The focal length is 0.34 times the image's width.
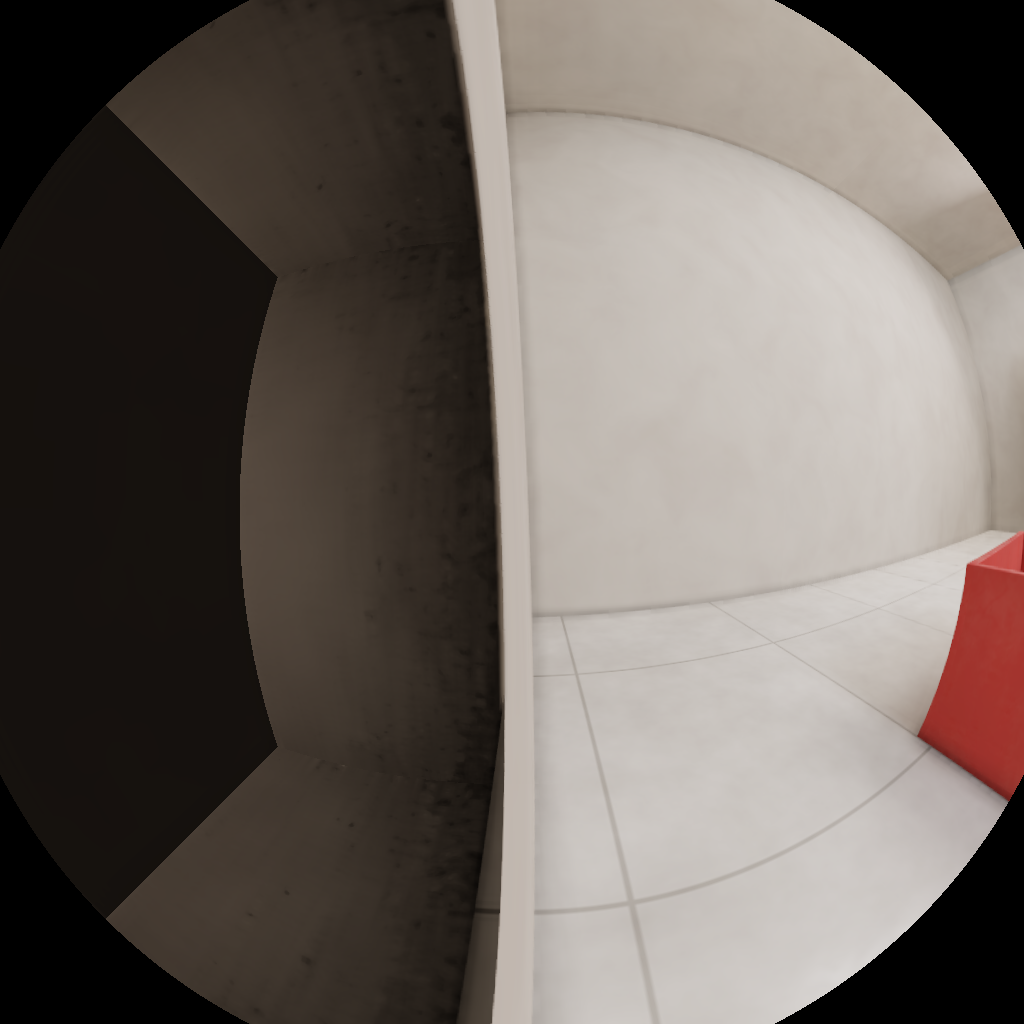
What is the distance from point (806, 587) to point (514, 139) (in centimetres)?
249.6

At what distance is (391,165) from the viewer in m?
0.11

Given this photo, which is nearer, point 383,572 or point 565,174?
point 383,572

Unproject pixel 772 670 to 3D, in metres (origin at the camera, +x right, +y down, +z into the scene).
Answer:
(0.590, 0.359, 0.572)

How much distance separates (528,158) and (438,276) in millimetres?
1690

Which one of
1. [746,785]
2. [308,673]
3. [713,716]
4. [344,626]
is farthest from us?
[713,716]

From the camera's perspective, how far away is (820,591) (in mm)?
964

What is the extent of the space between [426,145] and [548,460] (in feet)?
3.18

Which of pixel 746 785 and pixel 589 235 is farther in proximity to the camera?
pixel 589 235

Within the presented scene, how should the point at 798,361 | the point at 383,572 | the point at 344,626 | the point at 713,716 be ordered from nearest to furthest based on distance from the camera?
1. the point at 344,626
2. the point at 383,572
3. the point at 713,716
4. the point at 798,361

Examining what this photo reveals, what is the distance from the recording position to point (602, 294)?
3.467 ft

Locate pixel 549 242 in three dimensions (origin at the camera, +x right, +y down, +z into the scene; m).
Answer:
(0.145, -1.041, 1.053)

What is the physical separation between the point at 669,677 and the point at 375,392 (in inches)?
30.64

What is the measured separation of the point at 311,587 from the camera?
8.5cm

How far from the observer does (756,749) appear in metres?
0.36

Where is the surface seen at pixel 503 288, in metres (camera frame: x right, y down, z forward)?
(-0.001, -0.025, 0.033)

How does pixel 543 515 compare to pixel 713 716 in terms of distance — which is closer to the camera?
pixel 713 716

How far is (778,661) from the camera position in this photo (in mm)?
600

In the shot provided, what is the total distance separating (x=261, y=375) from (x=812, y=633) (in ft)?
3.81

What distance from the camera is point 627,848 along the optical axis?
0.826ft

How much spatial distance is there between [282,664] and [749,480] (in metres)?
1.37

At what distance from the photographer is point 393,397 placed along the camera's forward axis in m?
0.15

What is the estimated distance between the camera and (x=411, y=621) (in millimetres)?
167
